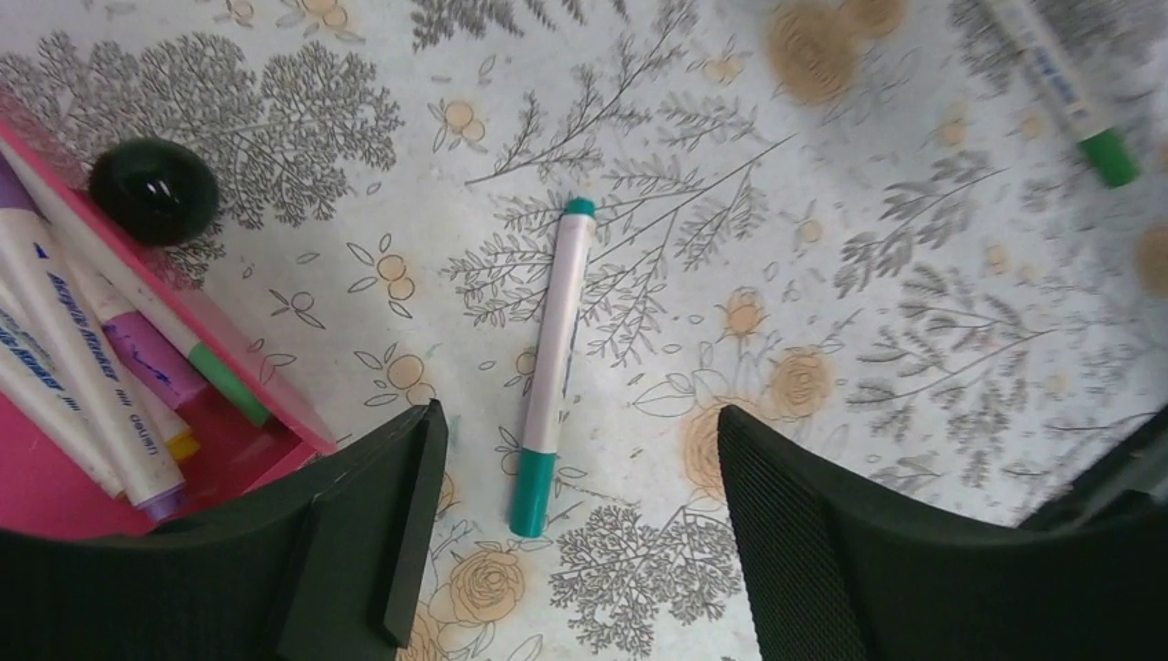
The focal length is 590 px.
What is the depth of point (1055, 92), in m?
0.28
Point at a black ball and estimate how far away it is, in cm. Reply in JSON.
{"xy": [152, 182], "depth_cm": 16.2}
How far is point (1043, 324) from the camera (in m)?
0.28
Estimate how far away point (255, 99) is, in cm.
19.9
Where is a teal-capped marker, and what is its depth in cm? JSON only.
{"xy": [577, 223], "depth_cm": 21.3}
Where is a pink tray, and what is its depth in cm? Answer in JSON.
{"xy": [54, 506], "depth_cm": 17.3}
